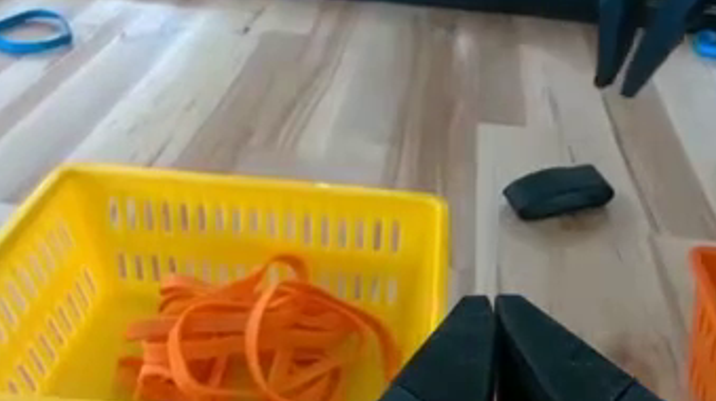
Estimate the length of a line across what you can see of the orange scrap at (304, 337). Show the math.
Actual size ≈ 9.4 cm
Endpoints: (137, 322), (396, 346)
Apparent size = √((396 - 137)² + (346 - 322)²) = 260 px
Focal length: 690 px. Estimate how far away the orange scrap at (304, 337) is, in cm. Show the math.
Depth = focal length × actual size / apparent size = 690 × 9.4 / 260 = 24.9 cm
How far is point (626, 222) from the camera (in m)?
0.36
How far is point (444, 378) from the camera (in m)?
0.07
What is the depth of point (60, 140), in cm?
38.1
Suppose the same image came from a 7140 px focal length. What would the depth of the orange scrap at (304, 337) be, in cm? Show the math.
Depth = focal length × actual size / apparent size = 7140 × 9.4 / 260 = 258.1 cm
